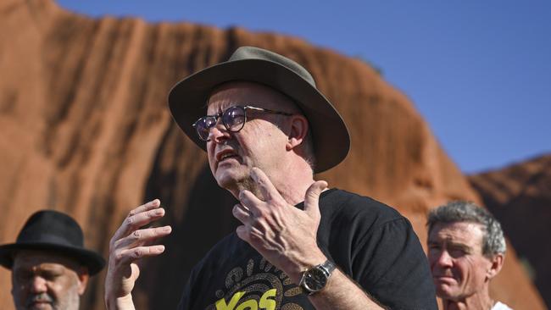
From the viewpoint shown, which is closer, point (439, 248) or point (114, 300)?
point (114, 300)

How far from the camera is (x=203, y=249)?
21281 mm

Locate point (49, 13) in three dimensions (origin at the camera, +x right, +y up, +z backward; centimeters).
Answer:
(-828, 517, -2831)

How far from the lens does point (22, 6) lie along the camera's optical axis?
85.9 feet

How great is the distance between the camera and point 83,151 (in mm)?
24672

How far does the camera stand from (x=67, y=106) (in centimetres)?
2608

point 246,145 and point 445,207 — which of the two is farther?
point 445,207

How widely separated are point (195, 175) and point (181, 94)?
19946mm

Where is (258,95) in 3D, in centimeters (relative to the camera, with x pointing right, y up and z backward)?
(-6, 22, -288)

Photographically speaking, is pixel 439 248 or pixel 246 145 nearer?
pixel 246 145

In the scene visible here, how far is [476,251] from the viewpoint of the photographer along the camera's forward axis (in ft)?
13.7

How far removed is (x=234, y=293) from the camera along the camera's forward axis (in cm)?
265

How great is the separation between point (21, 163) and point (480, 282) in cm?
2047

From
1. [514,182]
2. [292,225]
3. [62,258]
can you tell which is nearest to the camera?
[292,225]

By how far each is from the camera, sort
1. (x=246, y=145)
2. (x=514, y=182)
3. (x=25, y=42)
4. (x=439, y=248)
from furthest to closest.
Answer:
1. (x=514, y=182)
2. (x=25, y=42)
3. (x=439, y=248)
4. (x=246, y=145)

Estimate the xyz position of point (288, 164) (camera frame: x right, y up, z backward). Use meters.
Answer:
(0.05, -0.04, -2.83)

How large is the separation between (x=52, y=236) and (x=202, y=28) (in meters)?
23.0

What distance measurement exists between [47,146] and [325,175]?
9.47 m

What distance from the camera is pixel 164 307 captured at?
67.5ft

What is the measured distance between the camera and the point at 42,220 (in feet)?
17.1

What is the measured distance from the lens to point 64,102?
26.2 metres

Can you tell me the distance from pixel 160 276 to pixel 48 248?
660 inches

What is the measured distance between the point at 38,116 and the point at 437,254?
22843mm
